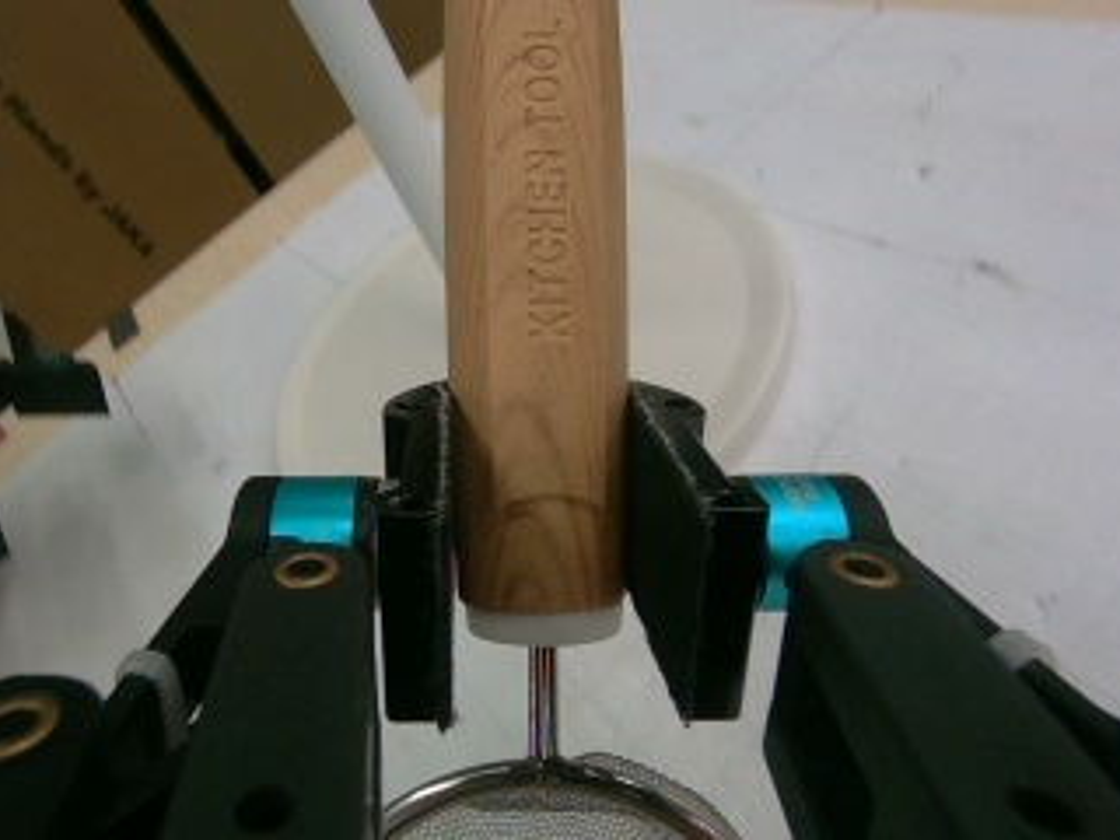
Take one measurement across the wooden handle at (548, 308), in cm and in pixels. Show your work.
Actual span ≈ 2.2 cm
Opposite edges: (449, 308), (624, 308)
Span in the image = 624 - 449 = 175 px
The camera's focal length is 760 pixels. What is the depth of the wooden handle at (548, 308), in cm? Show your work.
Distance = focal length × actual span / span in the image = 760 × 2.2 / 175 = 9.6 cm
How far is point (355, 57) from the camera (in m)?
0.196
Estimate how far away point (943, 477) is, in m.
0.205
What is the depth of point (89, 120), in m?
1.639
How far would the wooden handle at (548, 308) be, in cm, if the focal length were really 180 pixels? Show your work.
Distance = focal length × actual span / span in the image = 180 × 2.2 / 175 = 2.3 cm
